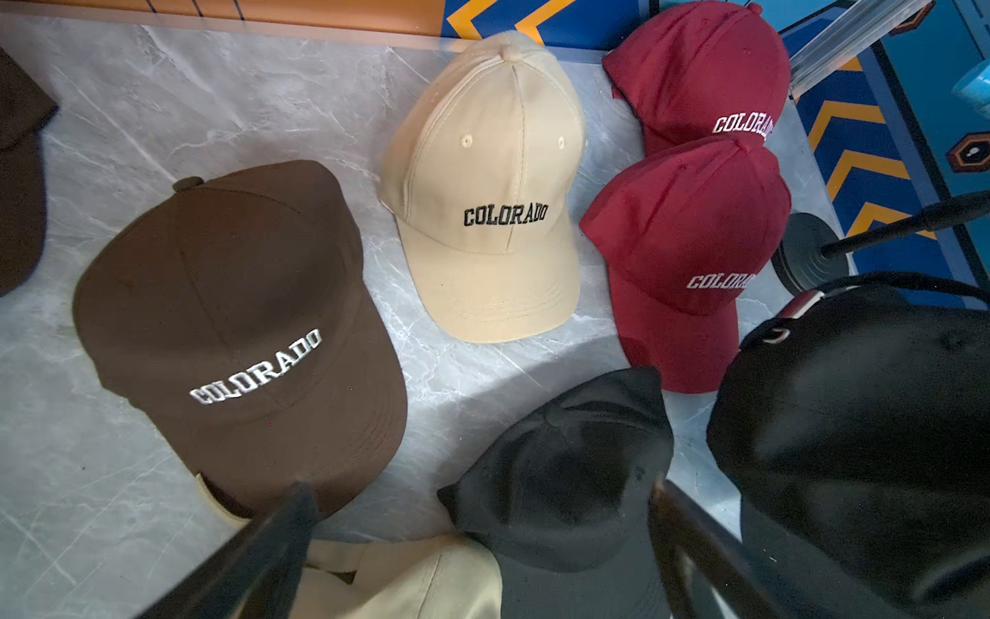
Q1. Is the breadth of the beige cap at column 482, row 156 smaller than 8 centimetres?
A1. No

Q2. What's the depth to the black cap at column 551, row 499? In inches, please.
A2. 9.3 inches

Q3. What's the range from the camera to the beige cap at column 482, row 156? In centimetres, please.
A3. 26.1 centimetres

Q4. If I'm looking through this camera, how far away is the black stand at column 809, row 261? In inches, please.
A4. 17.0 inches

